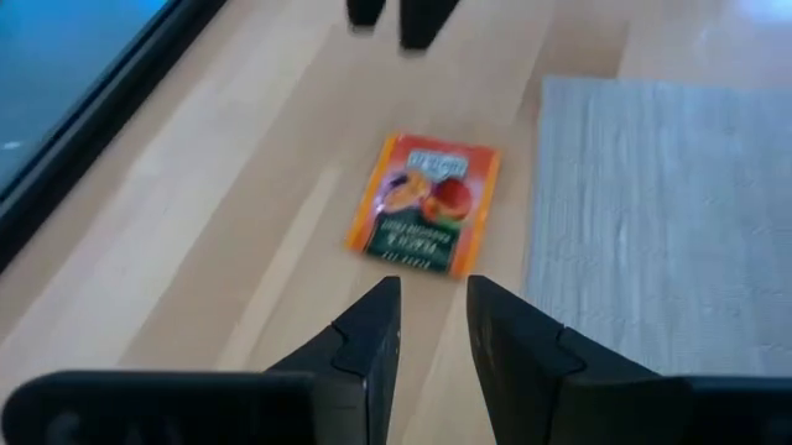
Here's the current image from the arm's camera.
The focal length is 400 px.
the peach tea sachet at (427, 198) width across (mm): 66
